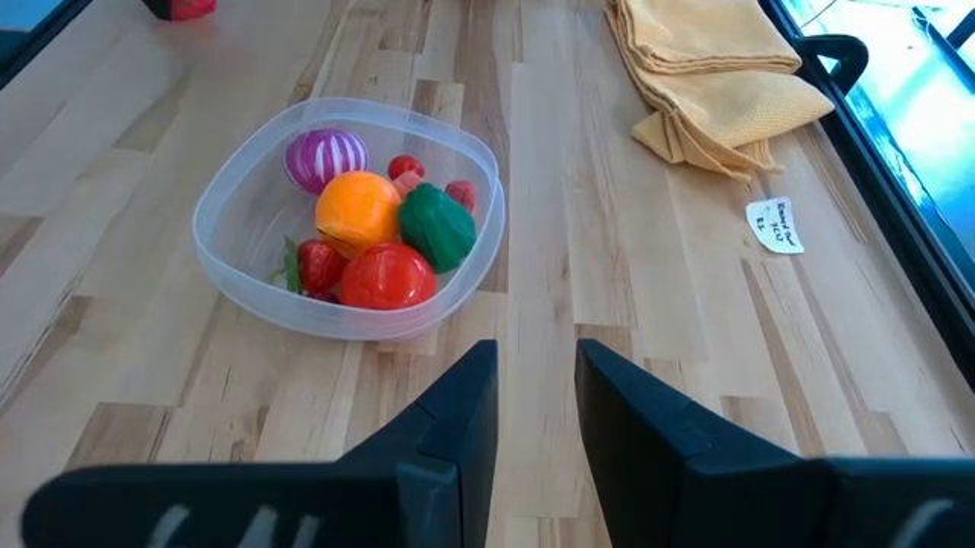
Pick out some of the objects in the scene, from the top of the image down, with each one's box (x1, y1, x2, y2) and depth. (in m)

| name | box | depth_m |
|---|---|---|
| yellow cloth | [606, 0, 833, 180] | 0.499 |
| clear plastic bowl | [192, 99, 506, 341] | 0.336 |
| purple striped onion | [283, 129, 369, 195] | 0.315 |
| red tomato | [387, 155, 425, 180] | 0.346 |
| orange fruit | [315, 170, 401, 257] | 0.289 |
| red strawberry | [445, 180, 477, 215] | 0.356 |
| green bell pepper | [398, 183, 475, 274] | 0.293 |
| white paper label | [746, 198, 804, 254] | 0.404 |
| red tomato | [297, 239, 347, 300] | 0.293 |
| red tomato | [340, 244, 436, 311] | 0.277 |

